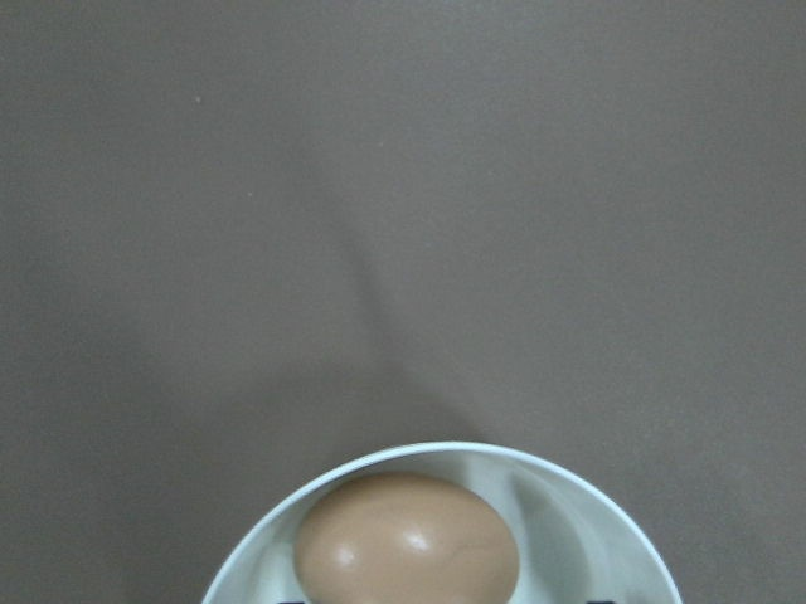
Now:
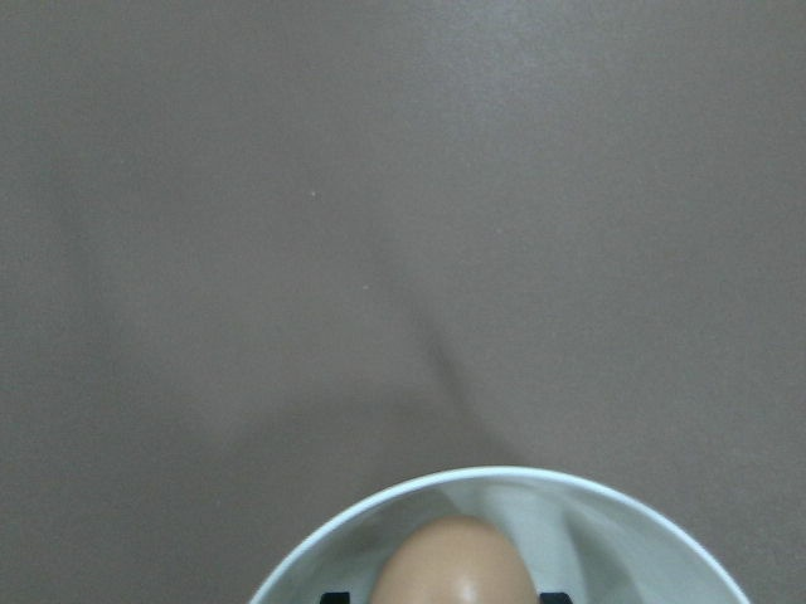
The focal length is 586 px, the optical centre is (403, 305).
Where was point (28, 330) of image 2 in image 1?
out of view
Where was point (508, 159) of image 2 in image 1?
[393, 74]
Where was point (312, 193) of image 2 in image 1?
[199, 100]
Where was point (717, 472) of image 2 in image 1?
[570, 375]
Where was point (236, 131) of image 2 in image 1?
[121, 33]
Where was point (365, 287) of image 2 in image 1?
[251, 195]
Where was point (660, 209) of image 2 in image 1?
[535, 130]
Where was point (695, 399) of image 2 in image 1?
[556, 309]
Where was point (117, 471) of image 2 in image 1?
[8, 366]
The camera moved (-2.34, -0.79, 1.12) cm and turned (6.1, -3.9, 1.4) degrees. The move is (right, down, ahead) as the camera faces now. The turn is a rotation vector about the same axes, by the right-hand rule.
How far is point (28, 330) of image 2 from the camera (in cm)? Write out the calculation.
Match in image 1: out of view, so can't triangulate
Estimated depth ≈ 17.0 cm
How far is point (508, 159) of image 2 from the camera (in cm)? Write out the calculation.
Match in image 1: (393, 74)
Lens distortion: small
With the camera's turn undone = (393, 74) rotated by (-6.1, 3.9, -1.4) degrees = (428, 143)
Disparity in x = 428 - 508 = -80 px
Pixels from centre = 428 - 403 = 25 px
Depth = (focal length × move right - pixels from centre × move ahead) / disparity = (586 × (-2.34) - 25 × 1.12) / (-80) = (-1371.24 - 28) / (-80) = -1399.24 / (-80) = 17.5 cm
